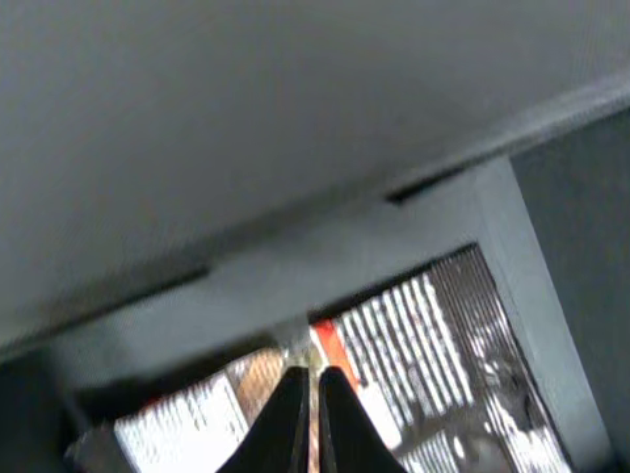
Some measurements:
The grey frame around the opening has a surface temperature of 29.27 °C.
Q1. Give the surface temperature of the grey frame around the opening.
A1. 29.27 °C

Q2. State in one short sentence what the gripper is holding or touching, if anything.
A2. The gripper doesn't appear to be holding anything.

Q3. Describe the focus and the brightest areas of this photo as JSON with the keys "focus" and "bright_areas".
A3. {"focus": "blurry", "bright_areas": "shiny, washed-out patches near the bottom"}

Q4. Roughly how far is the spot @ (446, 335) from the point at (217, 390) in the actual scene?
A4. 3.5 inches

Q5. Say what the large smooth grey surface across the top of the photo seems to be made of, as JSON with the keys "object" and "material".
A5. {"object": "large smooth grey surface", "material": "painted metal or plastic"}

